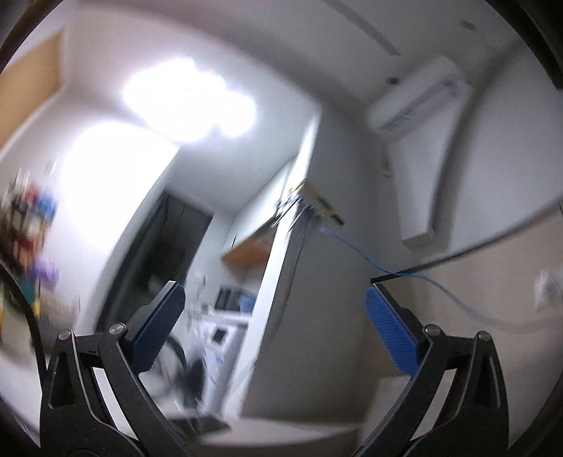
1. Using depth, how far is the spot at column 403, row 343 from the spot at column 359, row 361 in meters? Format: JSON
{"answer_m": 1.192}
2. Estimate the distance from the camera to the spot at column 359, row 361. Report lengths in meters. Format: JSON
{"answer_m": 0.957}
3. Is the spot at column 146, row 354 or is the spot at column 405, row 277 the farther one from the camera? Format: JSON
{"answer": "spot at column 405, row 277"}
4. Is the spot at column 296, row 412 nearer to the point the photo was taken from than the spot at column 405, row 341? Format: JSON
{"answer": false}
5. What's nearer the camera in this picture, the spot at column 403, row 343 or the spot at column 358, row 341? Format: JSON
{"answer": "spot at column 403, row 343"}
